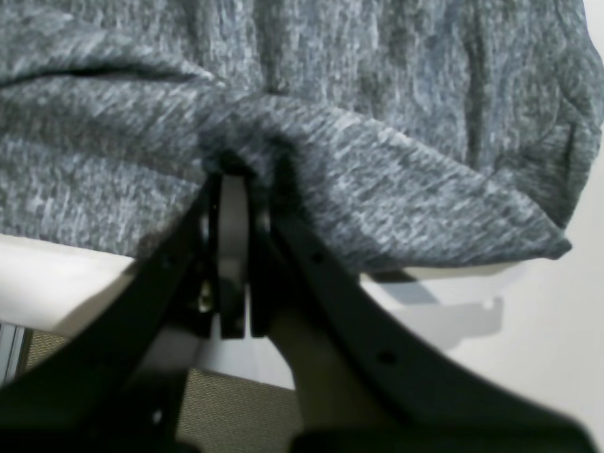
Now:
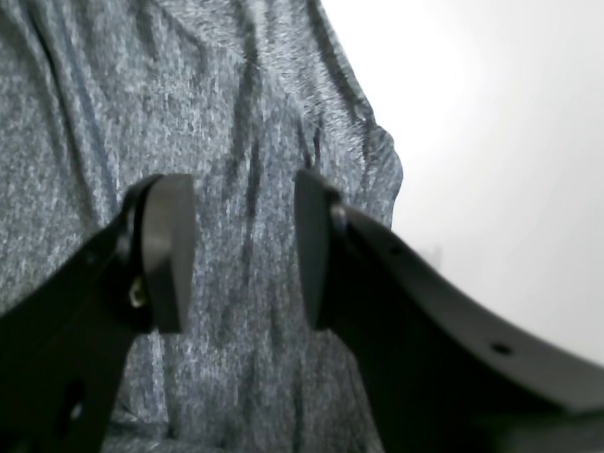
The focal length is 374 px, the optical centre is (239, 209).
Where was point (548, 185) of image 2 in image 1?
out of view
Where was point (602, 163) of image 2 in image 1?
out of view
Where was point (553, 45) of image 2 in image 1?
out of view
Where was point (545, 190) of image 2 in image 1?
out of view
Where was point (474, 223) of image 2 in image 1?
out of view
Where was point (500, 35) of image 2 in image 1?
out of view
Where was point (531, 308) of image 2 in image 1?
out of view
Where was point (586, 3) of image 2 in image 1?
out of view
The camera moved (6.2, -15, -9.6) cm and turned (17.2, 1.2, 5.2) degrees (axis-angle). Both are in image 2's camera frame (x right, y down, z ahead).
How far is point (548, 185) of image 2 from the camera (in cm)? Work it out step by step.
Same point in image 1: out of view, so can't triangulate
Depth by eye ≈ 26.7 cm
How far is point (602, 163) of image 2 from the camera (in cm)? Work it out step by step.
Same point in image 1: out of view, so can't triangulate
Depth by eye ≈ 27.2 cm
